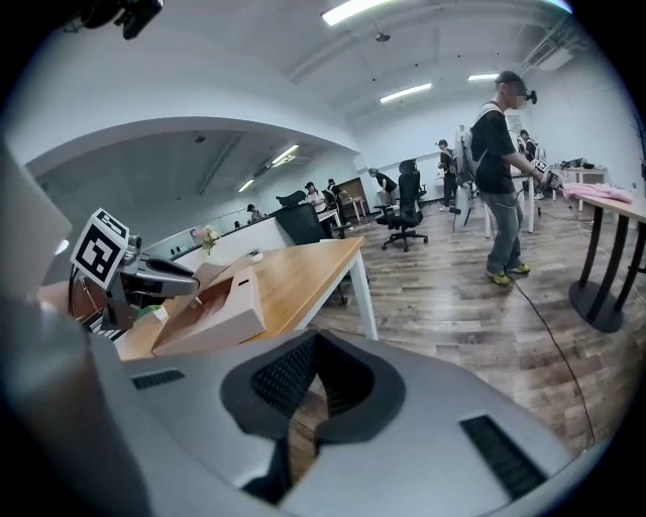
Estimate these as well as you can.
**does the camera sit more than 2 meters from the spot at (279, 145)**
yes

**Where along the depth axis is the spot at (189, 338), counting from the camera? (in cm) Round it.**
20 centimeters

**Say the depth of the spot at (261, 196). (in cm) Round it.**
657 centimeters

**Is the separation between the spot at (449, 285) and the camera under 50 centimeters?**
no

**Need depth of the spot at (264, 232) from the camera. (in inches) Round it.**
55 inches

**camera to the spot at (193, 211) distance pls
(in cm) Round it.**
476 centimeters

